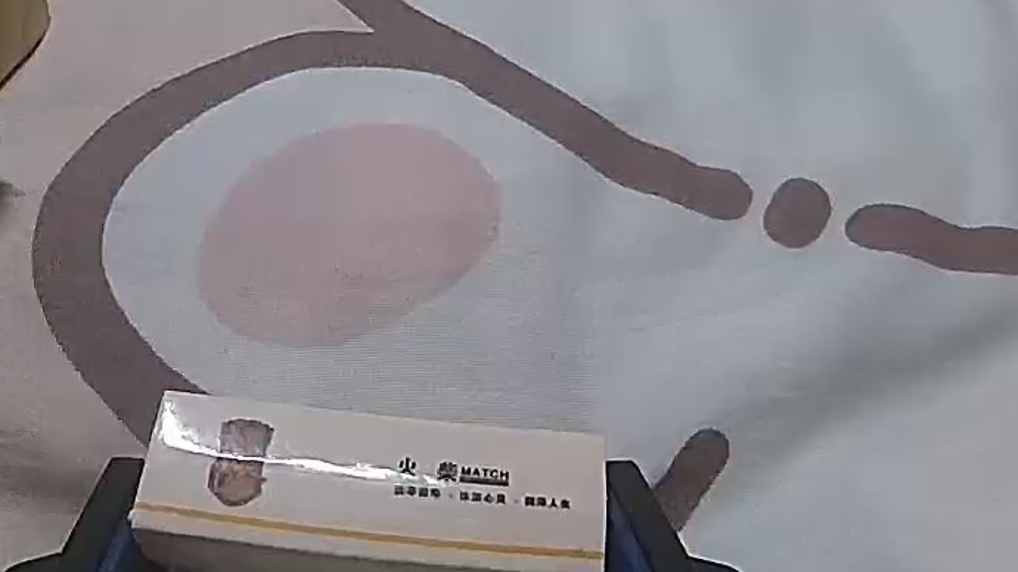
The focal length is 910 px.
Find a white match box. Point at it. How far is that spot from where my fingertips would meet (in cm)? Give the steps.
Where the fingertips would meet: pixel (382, 504), depth ≈ 12.9 cm
White match box: pixel (248, 491), depth ≈ 10.0 cm
Forward = object depth − fingertip depth = 10.0 − 12.9 = -2.9 cm
Right of the fingertips ≈ -1.5 cm
Down from the fingertips ≈ -1.0 cm
Straight-line distance = √(forward² + right² + down²) = √((-2.9)² + (-1.5)² + (-1.0)²) = 3.4 cm
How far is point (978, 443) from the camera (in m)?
0.107
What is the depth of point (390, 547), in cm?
9.6
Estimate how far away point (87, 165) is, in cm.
14.9
